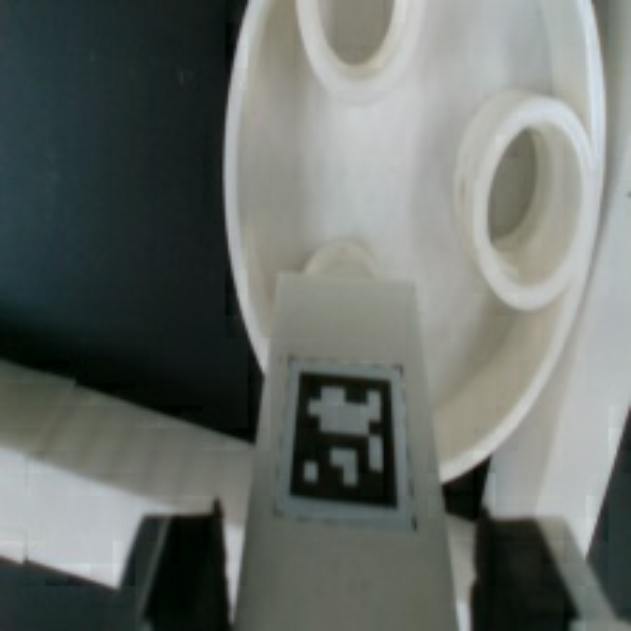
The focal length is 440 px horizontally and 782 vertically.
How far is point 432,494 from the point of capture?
8.0cm

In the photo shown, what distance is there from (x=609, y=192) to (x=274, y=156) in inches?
3.69

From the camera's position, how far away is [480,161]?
0.12 metres

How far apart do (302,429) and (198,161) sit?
0.259 ft

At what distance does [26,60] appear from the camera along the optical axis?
137mm

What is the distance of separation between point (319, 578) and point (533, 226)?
0.10m

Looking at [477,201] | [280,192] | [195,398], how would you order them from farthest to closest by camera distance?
[195,398], [280,192], [477,201]

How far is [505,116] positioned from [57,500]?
0.458 feet

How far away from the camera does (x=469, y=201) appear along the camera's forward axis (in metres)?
0.12

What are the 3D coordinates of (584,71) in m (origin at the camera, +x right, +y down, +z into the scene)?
(0.070, -0.036, 0.118)

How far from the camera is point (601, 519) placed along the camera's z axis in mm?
173

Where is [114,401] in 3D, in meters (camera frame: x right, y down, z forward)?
(-0.071, 0.018, 0.155)

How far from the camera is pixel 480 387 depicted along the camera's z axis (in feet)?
0.46

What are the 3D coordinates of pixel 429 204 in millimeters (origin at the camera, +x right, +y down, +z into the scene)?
(35, -19, 143)

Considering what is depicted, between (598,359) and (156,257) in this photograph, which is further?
(156,257)

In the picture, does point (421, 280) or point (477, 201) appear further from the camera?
point (421, 280)

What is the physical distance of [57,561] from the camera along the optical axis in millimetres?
134

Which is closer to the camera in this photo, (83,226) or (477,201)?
(477,201)

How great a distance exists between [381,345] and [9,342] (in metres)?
0.13

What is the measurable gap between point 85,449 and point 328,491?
0.09m

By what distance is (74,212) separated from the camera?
14.6cm

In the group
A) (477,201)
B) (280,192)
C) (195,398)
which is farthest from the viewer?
(195,398)

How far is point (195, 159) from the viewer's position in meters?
0.14
